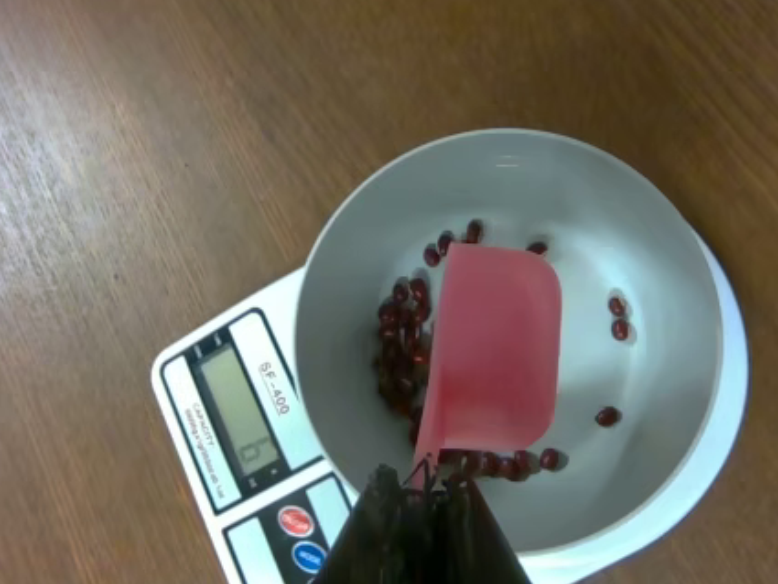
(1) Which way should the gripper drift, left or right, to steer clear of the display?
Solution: right
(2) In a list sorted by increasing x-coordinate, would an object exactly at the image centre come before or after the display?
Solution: after
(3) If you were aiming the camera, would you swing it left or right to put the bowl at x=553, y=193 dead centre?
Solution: right
